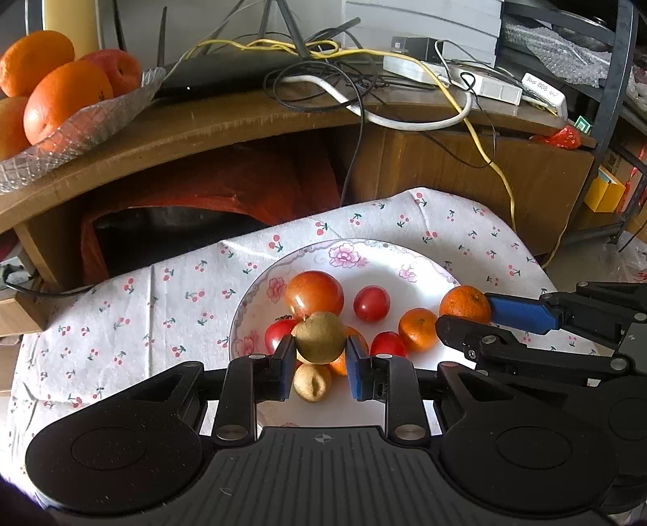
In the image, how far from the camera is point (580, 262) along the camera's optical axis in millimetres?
668

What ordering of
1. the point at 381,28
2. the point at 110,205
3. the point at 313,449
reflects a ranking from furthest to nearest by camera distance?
1. the point at 381,28
2. the point at 110,205
3. the point at 313,449

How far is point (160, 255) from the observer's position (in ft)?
1.078

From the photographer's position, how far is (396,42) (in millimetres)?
412

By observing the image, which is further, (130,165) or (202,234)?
(202,234)

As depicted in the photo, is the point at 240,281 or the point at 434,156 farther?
the point at 434,156

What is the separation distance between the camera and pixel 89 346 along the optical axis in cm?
21.6

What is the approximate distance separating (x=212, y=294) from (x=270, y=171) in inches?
6.67

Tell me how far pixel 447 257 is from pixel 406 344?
0.126 m

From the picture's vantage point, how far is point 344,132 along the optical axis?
0.427 m

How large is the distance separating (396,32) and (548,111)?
0.348 meters

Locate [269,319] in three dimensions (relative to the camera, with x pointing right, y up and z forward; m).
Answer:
(-0.040, -0.034, 0.223)

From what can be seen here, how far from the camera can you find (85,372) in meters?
0.197

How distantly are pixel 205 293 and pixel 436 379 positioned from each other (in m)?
0.225

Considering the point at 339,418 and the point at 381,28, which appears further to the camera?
the point at 381,28

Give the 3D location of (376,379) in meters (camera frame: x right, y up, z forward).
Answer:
(0.020, -0.039, 0.104)

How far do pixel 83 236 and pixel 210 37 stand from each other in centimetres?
36.3

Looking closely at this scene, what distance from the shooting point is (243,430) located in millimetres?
63

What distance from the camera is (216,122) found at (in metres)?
0.207

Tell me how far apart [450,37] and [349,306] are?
0.642 metres

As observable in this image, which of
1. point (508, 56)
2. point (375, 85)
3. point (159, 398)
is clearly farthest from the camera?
point (508, 56)

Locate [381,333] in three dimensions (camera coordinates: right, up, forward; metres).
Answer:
(0.042, -0.043, 0.210)

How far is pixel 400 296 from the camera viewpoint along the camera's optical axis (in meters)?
0.247
